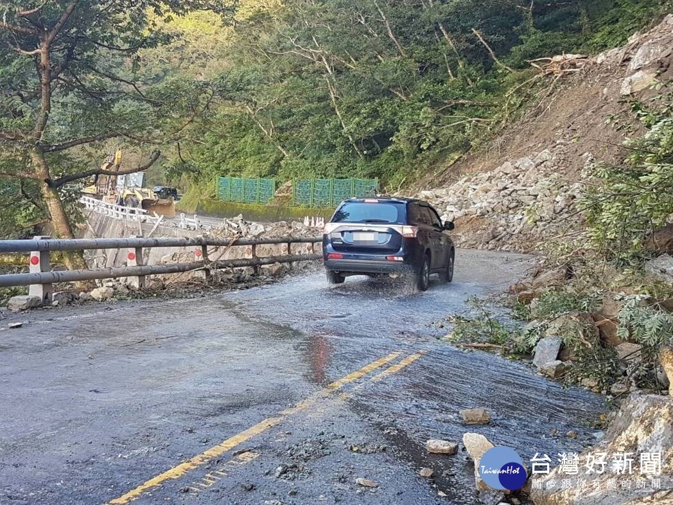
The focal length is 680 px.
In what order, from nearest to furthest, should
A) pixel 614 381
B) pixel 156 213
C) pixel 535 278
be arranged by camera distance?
pixel 614 381 < pixel 535 278 < pixel 156 213

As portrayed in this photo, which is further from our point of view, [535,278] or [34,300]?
[535,278]

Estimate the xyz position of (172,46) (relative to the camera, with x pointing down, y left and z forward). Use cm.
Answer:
(-1944, 1549, 6384)

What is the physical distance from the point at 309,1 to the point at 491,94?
2013 cm

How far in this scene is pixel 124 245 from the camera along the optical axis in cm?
1136

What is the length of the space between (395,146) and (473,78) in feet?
22.5

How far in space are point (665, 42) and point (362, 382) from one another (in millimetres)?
27378

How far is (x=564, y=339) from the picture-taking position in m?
7.21

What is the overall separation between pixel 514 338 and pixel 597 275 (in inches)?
52.0

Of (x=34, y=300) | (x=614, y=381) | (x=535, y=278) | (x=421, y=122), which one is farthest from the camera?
(x=421, y=122)

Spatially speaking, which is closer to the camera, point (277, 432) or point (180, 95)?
point (277, 432)

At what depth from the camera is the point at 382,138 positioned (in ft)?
148

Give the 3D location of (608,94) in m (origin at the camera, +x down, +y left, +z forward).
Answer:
(-7.29, -12.57, 31.26)

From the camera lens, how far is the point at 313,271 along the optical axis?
657 inches

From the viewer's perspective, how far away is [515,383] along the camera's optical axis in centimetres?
657

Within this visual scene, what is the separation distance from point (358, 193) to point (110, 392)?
38.4 m

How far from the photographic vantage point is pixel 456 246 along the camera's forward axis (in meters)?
27.4

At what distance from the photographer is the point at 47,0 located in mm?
17559

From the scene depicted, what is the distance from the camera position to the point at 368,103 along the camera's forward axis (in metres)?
44.0

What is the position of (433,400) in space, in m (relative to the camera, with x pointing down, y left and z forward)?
(1.28, -0.83, 5.83)

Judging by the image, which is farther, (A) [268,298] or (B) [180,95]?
(B) [180,95]

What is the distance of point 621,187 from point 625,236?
3.74ft

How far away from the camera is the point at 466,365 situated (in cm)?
723
